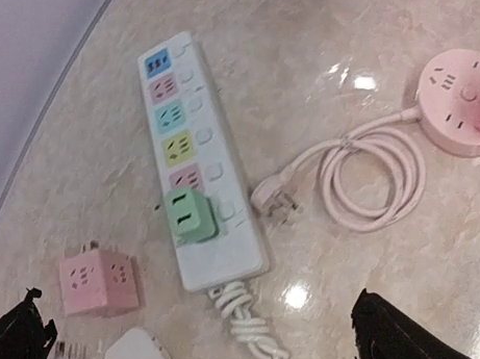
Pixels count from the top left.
* **forward gap from the jaw tips along the gripper's pointing direction to the power strip at pixel (196, 159) (millimeters):** 259
* **forward gap from the jaw tips along the gripper's pointing direction to the pink adapter at pixel (99, 284) (millimeters):** 169
* **the pink adapter at pixel (99, 284) left/right of gripper:** left
